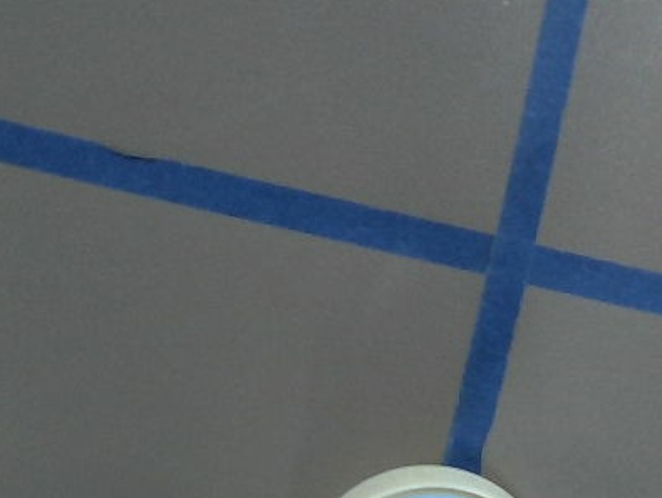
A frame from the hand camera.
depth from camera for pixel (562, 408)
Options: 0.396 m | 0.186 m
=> 0.186 m
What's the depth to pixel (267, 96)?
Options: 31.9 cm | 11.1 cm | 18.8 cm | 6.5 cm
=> 18.8 cm
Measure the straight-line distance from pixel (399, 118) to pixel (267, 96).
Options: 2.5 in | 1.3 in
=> 1.3 in
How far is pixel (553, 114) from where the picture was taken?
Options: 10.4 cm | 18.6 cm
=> 18.6 cm
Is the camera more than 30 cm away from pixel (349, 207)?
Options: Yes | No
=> No
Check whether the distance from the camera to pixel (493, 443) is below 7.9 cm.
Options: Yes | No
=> No
